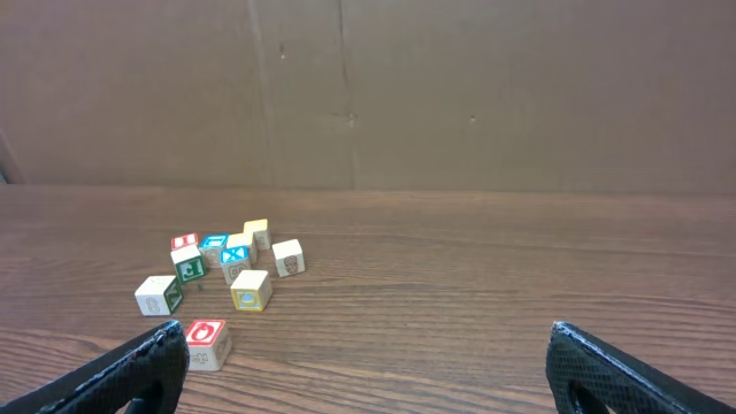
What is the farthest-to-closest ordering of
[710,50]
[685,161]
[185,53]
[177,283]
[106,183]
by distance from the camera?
[106,183], [185,53], [685,161], [710,50], [177,283]

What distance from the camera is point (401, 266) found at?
441 millimetres

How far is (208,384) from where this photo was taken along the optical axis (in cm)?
30.7

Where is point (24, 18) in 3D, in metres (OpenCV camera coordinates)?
(-0.614, -0.337, 0.670)

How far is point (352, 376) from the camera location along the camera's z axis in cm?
30.6

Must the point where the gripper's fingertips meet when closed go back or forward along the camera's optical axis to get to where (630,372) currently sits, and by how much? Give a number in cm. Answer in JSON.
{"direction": "back", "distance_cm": 2.8}

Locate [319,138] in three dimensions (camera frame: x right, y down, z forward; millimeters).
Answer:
(-77, -114, 638)

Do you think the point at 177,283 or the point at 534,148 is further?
the point at 534,148

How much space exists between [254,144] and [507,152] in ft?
1.41

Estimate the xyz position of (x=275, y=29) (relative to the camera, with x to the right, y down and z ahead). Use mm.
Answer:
(-138, -273, 576)

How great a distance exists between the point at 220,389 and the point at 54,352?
0.603 ft

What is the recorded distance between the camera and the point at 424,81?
1.845 ft

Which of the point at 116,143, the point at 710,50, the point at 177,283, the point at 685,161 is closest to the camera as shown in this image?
the point at 177,283

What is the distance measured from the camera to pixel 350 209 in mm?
586

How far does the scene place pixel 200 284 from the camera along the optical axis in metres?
0.43

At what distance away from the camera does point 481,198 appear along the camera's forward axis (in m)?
0.59

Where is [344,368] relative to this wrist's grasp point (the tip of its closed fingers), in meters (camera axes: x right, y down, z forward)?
(-0.017, 0.103, 0.219)

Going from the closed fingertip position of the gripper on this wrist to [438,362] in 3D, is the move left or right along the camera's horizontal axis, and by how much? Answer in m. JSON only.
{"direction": "right", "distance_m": 0.062}

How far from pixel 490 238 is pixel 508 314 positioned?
5.63 inches

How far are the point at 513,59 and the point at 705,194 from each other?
35.1cm

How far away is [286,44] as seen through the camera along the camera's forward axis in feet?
1.91

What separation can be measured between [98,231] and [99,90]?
0.964 feet

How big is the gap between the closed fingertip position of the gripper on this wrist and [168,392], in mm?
47

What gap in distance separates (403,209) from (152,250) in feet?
1.19

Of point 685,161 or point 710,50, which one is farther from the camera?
point 685,161

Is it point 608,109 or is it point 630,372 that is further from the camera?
point 608,109

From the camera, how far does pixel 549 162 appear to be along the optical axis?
1.885 ft
